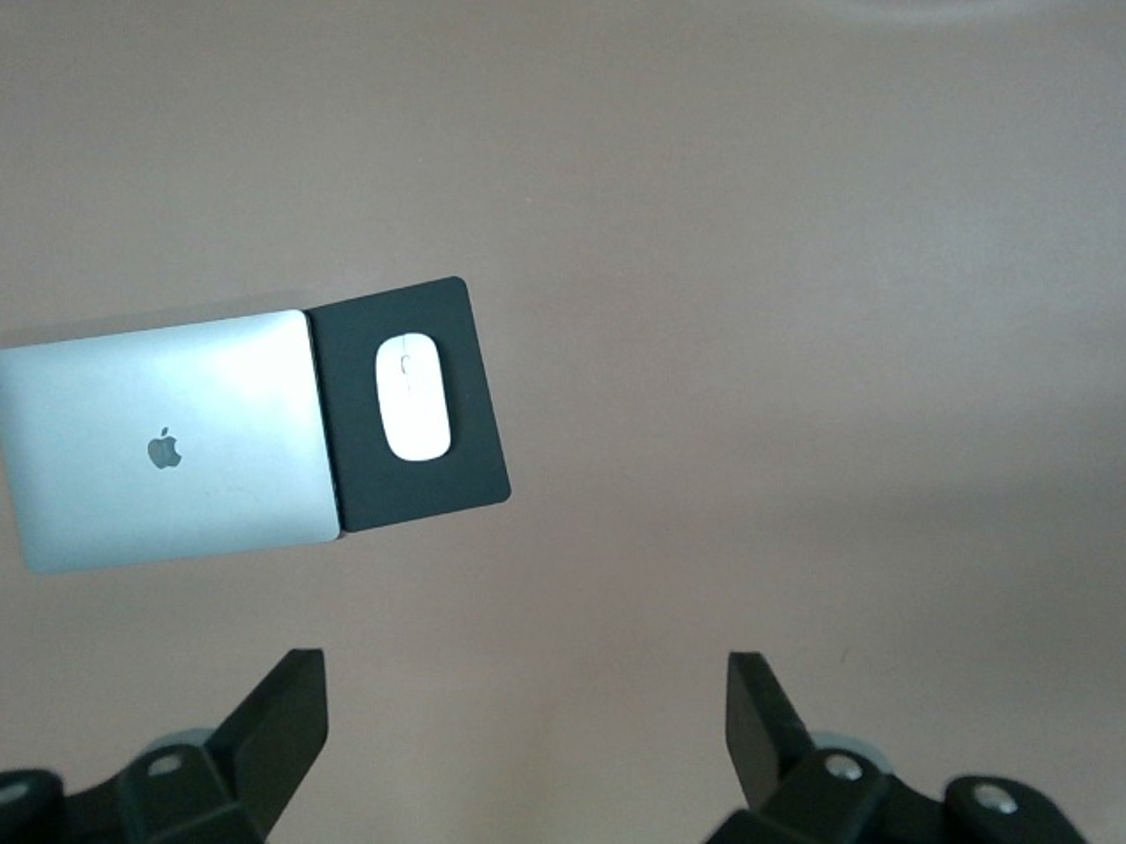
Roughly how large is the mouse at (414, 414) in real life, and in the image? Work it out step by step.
Physical size: about 11.5 cm
Edge pixels: (402, 334), (421, 461)
Size in the image = sqrt((421 - 402)^2 + (461 - 334)^2) = 128 px
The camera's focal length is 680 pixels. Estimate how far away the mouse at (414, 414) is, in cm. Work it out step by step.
Depth = focal length * physical size / size in the image = 680 * 11.5 / 128 = 61.1 cm
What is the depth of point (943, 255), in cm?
60.0
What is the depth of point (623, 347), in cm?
61.3
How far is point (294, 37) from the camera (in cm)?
59.7
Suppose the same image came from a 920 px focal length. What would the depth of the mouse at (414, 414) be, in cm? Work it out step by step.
Depth = focal length * physical size / size in the image = 920 * 11.5 / 128 = 82.7 cm
